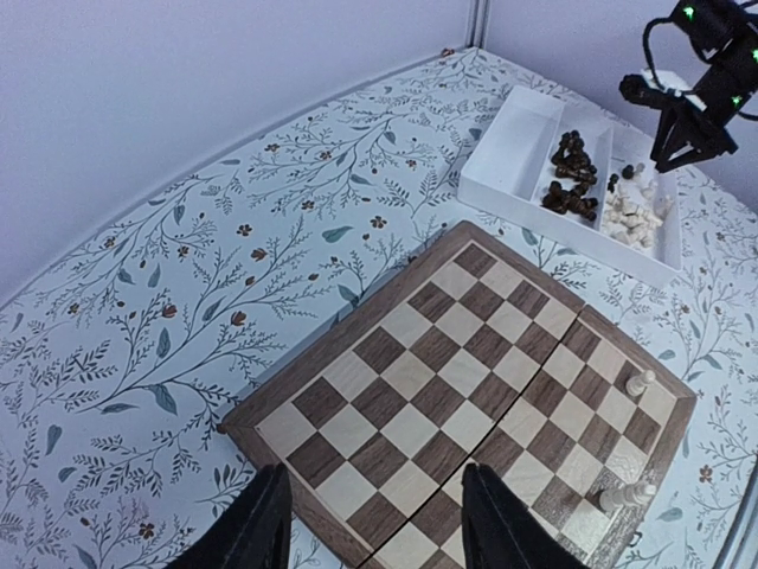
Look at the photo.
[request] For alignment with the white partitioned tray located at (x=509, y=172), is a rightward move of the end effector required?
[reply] Yes
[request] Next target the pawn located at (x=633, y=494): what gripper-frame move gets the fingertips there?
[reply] Right by 16.2 cm, down by 12.0 cm and forward by 5.5 cm
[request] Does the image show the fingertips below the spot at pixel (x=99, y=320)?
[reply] Yes
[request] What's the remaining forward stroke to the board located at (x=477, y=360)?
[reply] Roughly 18.1 cm
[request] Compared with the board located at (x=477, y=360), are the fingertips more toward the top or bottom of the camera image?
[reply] Bottom
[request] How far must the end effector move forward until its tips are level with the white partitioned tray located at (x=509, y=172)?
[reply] Roughly 41.4 cm
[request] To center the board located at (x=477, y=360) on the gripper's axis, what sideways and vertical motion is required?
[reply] Right by 7.8 cm and down by 9.9 cm
